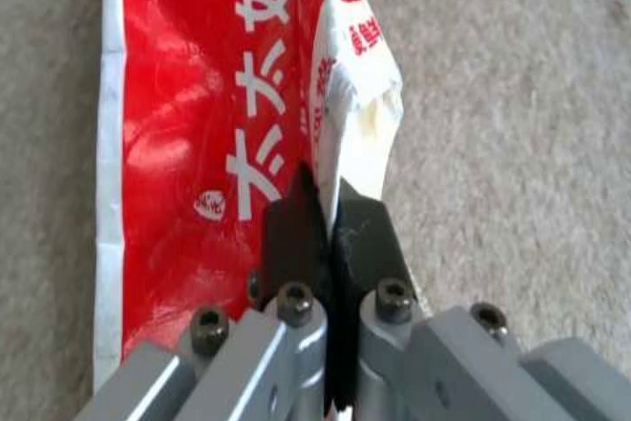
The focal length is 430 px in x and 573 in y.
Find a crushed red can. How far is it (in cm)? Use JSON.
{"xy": [250, 67], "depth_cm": 13.9}
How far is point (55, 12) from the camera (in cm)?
13.3
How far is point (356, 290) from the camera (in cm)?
9.7
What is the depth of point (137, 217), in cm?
13.1
